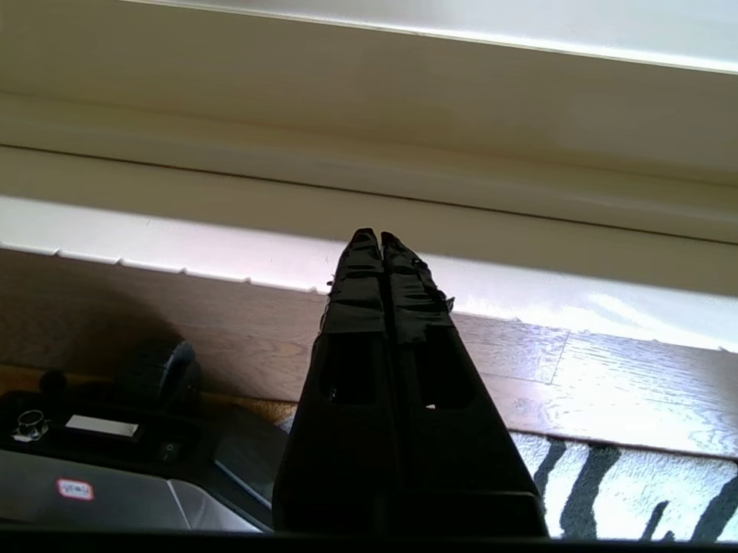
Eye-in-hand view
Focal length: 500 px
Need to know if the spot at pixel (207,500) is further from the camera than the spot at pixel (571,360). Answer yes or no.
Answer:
No
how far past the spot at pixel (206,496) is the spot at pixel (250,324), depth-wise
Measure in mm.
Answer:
199 mm
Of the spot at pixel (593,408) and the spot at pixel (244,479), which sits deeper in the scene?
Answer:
The spot at pixel (593,408)
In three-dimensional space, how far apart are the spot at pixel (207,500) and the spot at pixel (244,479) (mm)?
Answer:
45 mm
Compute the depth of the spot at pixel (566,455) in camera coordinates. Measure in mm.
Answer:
684 mm
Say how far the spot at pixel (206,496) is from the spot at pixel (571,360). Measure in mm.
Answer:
477 mm
